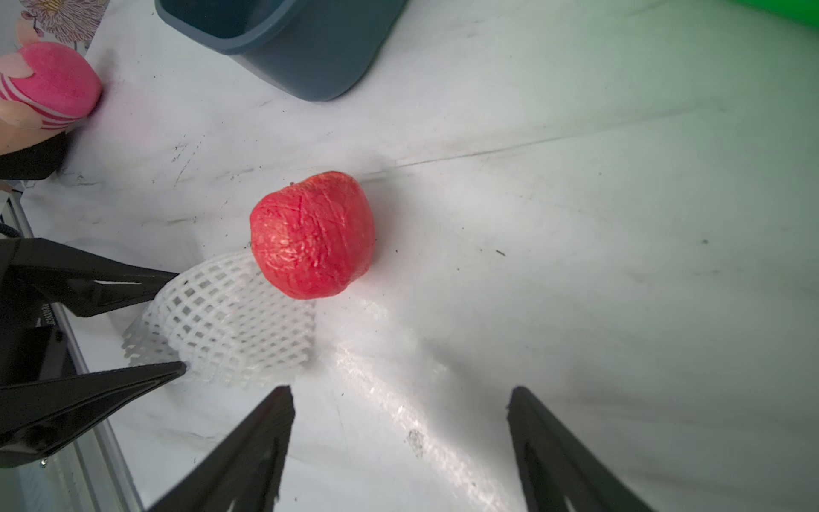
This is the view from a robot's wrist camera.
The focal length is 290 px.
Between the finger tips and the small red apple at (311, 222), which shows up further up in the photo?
the small red apple at (311, 222)
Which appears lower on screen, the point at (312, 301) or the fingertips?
the fingertips
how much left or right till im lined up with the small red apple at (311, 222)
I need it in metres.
0.037 metres to the left
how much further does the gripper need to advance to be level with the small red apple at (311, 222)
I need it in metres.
0.045 metres
